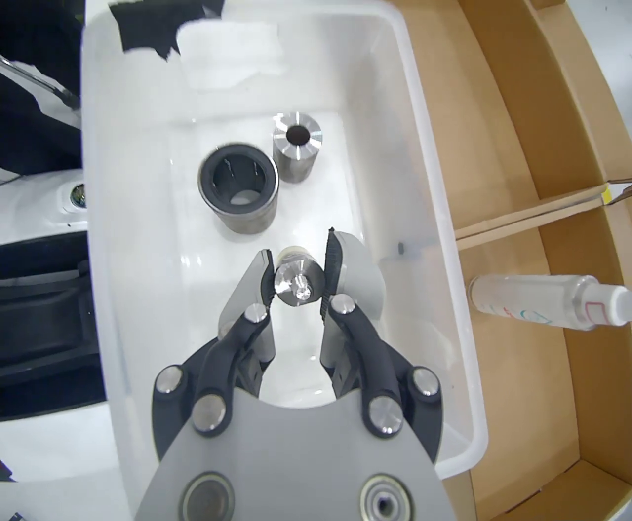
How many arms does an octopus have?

An octopus has eight arms.

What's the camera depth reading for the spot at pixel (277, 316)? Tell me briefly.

It's roughly 21.6 cm from the lens.

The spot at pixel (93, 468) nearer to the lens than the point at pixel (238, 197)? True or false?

False.

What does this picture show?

A robot gripper holds a shiny metal cylinder over a white plastic bin containing two hollow metal parts, with a cardboard box holding a white bottle beside it.

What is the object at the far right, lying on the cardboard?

It is a white plastic bottle.

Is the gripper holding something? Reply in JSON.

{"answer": "yes"}

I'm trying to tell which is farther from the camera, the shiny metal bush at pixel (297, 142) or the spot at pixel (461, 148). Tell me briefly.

The spot at pixel (461, 148), it's more distant.

